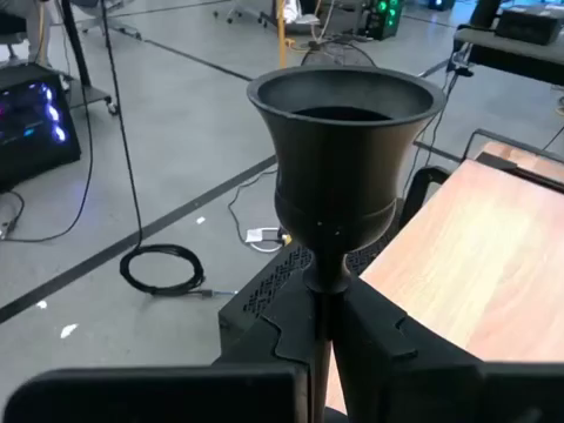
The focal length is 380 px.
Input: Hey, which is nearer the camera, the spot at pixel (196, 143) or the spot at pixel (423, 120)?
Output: That would be the spot at pixel (423, 120).
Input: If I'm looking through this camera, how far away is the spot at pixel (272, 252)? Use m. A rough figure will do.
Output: Around 1.7 meters.
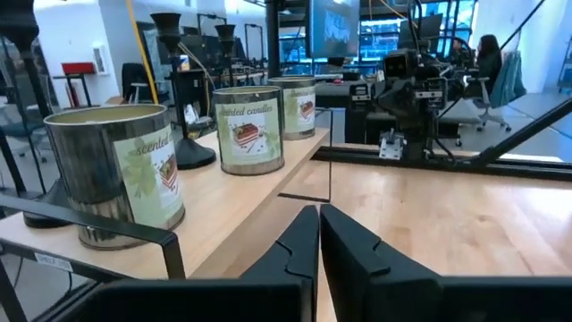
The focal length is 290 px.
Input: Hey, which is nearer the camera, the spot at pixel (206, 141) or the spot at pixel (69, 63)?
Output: That would be the spot at pixel (206, 141).
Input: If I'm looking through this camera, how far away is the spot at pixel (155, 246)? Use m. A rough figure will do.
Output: Around 0.2 meters.
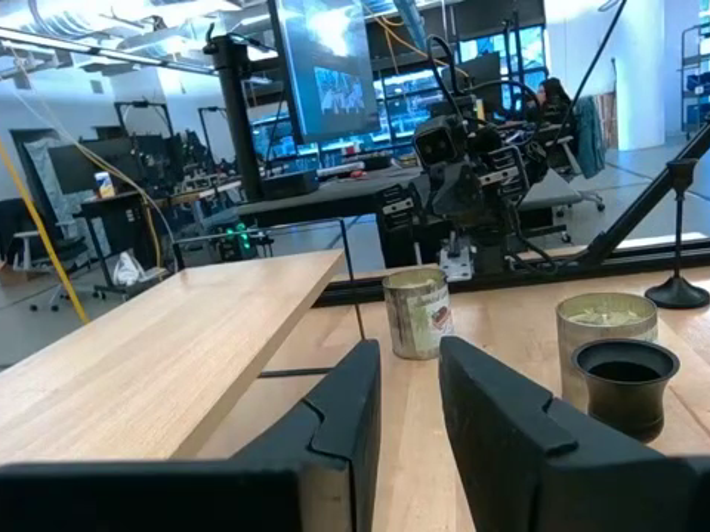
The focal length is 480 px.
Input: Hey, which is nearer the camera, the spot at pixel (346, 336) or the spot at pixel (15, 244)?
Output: That would be the spot at pixel (346, 336).
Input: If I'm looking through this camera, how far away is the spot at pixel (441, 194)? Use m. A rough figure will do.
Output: Around 0.5 meters.
